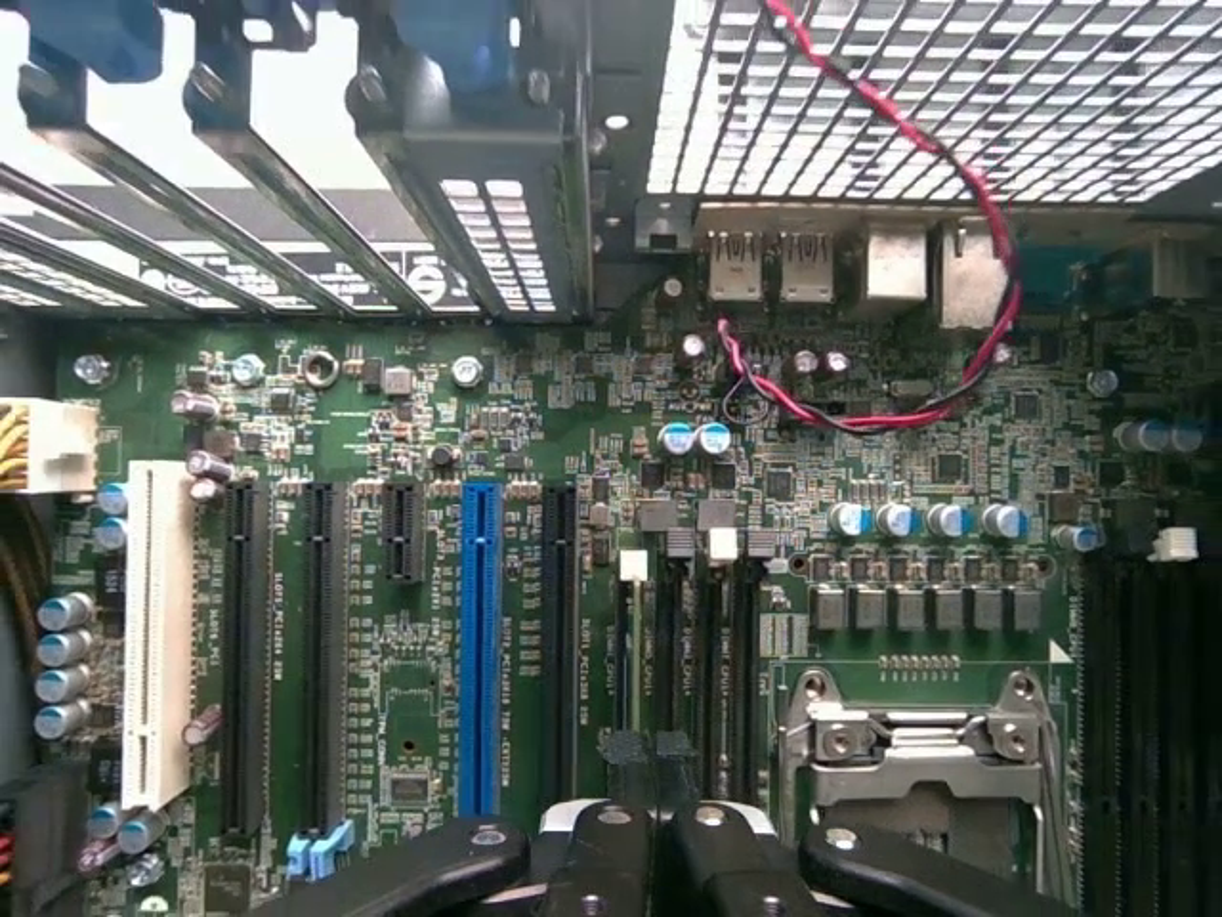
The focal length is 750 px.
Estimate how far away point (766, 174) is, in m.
0.15
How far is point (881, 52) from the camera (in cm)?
10.7
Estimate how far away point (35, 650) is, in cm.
19.5
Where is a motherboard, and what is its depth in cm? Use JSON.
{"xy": [464, 564], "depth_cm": 19.3}
